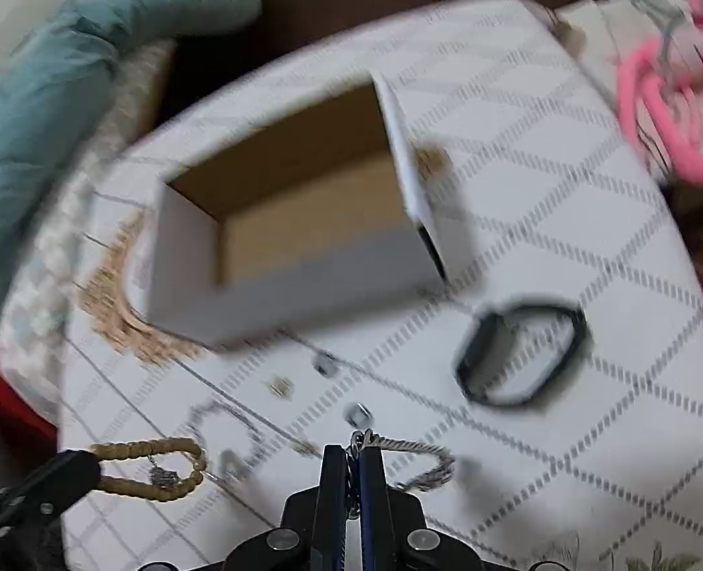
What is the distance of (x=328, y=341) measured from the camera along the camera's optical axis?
10.20 inches

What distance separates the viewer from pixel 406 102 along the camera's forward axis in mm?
315

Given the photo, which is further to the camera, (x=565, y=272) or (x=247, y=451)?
(x=247, y=451)

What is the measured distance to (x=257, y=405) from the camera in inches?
10.32

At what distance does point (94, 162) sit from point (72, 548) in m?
0.54

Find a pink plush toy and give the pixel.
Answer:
[688, 74]

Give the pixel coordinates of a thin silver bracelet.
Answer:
[222,424]

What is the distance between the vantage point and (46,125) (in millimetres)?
464

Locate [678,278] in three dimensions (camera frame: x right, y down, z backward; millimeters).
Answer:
(191, -13, -186)

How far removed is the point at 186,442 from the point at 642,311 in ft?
0.89

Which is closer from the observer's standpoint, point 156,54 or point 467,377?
point 467,377

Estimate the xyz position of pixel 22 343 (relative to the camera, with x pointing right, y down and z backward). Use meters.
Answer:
(-0.423, 0.054, -0.401)

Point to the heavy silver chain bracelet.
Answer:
(418, 457)

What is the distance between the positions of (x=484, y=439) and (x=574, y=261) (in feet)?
0.38

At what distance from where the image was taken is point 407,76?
1.076 ft

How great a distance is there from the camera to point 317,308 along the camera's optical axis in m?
0.25

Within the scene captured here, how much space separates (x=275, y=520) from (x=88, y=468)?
0.13 metres

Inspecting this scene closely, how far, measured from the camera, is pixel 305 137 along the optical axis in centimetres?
27.6

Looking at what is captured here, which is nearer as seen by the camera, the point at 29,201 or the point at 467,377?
the point at 467,377

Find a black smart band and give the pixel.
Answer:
(521, 354)

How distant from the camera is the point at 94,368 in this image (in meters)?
0.35
